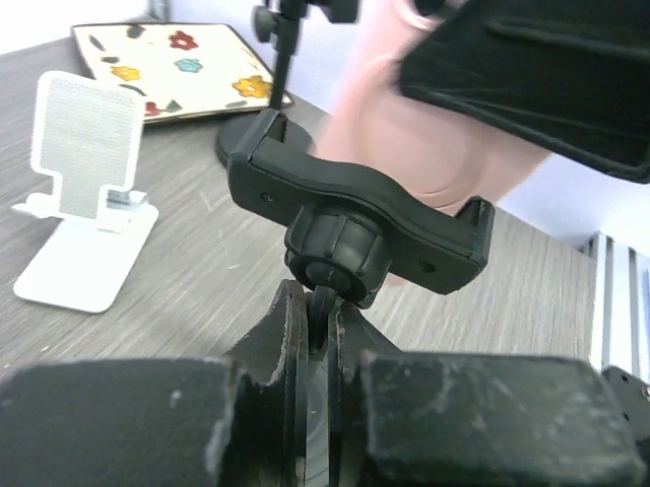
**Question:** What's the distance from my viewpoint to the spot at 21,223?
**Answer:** 31.4 cm

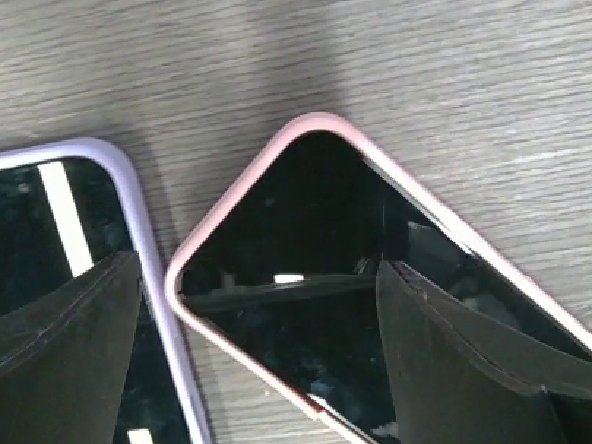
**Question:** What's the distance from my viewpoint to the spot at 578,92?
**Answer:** 15.9 cm

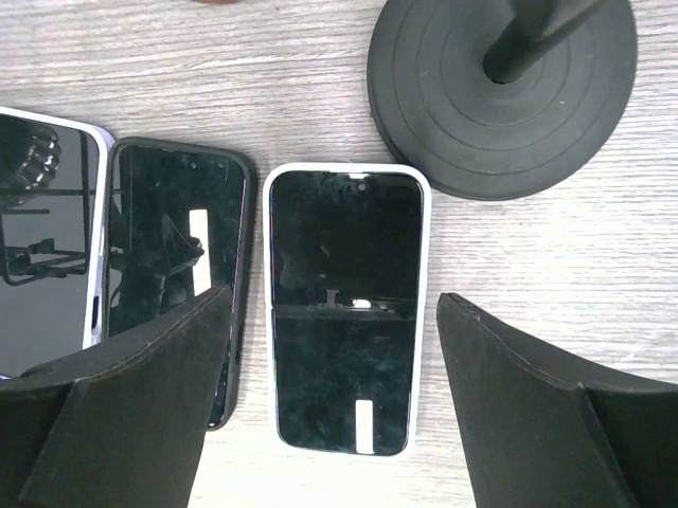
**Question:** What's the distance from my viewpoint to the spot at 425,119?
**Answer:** 17.4 cm

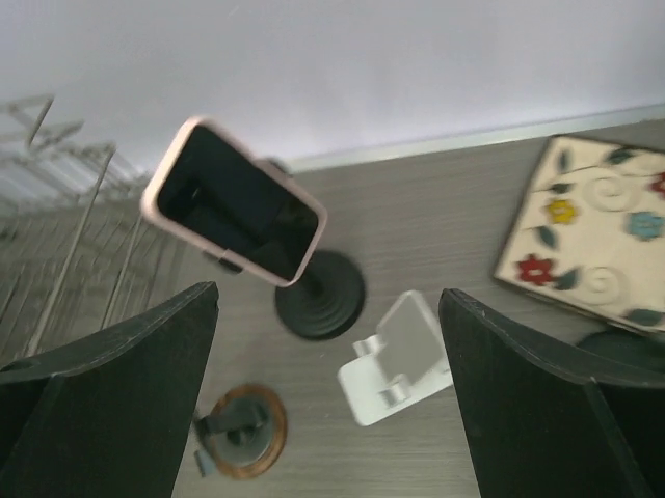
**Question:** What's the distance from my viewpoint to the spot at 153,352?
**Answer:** 9.9 cm

